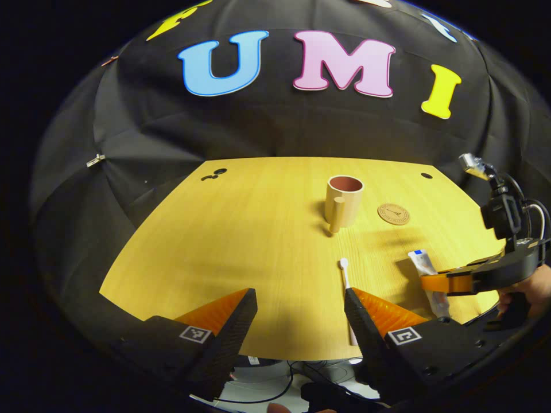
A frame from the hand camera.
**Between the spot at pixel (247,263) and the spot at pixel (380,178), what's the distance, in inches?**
~21.0 inches

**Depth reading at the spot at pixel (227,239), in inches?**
~15.3 inches

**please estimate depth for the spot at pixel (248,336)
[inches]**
~8.3 inches

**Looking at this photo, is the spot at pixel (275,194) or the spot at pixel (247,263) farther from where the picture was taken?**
the spot at pixel (275,194)

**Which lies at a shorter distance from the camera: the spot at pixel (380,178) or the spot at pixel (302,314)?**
the spot at pixel (302,314)

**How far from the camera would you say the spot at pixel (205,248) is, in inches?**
~14.6 inches

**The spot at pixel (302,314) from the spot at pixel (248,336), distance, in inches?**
~3.8 inches

